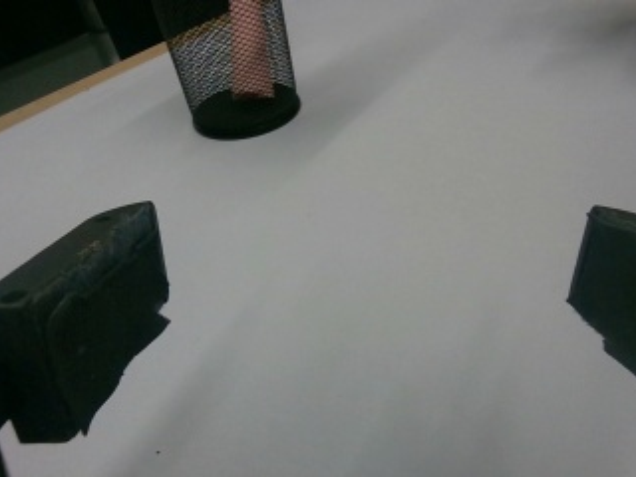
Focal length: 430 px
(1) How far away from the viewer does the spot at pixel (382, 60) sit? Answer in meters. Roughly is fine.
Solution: 0.39 metres
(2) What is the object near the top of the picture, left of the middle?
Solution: It is a black wire-mesh cup with something pinkish inside it.
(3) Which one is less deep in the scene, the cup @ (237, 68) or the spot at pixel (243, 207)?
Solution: The spot at pixel (243, 207)
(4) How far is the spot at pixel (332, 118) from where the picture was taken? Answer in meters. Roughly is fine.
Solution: 0.31 metres
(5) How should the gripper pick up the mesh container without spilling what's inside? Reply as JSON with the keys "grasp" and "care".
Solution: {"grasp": "close the jaws gently around opposite sides of the container", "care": "keep it upright and avoid squeezing hard enough to bend the sides"}
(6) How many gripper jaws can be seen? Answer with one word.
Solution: Two
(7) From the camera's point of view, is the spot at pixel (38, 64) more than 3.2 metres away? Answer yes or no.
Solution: No
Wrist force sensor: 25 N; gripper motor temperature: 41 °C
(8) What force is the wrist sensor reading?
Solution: 25 N
